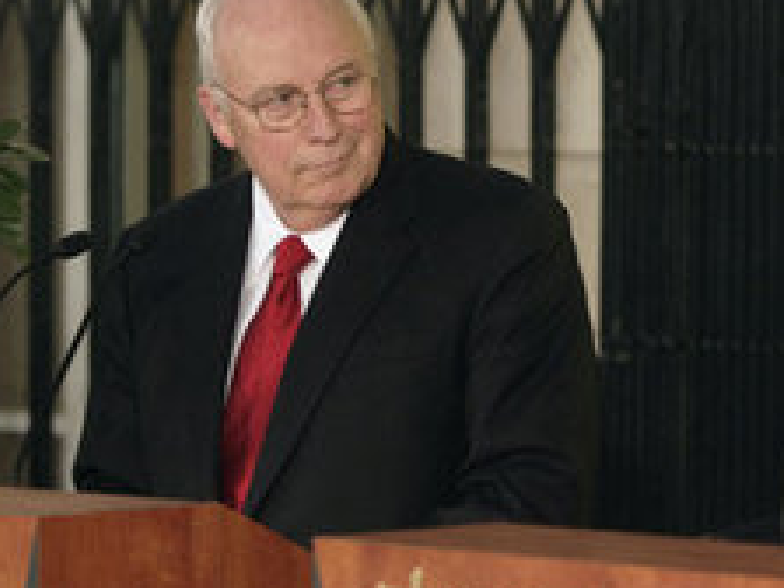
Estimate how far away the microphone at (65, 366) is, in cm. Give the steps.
Edges: (134, 225), (15, 482)
Real size across the view ≈ 31.1 cm
Size in the image = √((134 - 15)² + (482 - 225)²) = 283 px
Focal length ≈ 5690 px
Distance = focal length · real size / size in the image = 5690 · 31.1 / 283 = 625.3 cm
